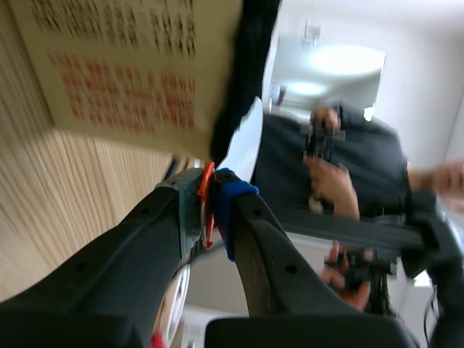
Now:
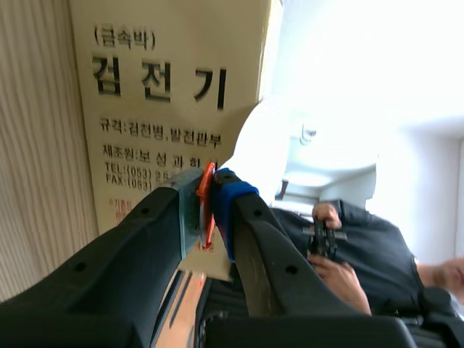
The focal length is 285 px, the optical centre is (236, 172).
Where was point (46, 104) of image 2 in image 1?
out of view
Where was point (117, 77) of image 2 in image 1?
out of view
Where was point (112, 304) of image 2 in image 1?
on the gripper
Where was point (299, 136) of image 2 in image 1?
[301, 36]
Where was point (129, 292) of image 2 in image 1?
on the gripper
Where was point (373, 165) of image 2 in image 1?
[378, 71]
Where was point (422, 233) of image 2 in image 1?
[416, 143]
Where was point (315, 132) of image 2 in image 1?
[319, 29]
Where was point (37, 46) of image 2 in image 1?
out of view
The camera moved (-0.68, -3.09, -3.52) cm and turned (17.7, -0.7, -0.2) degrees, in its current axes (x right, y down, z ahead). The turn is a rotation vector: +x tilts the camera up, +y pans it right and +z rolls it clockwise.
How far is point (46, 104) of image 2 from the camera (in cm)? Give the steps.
Match in image 1: out of view, so can't triangulate
Depth by eye ≈ 14.2 cm
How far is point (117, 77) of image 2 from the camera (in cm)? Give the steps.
Match in image 1: out of view, so can't triangulate
Depth by eye ≈ 14.9 cm
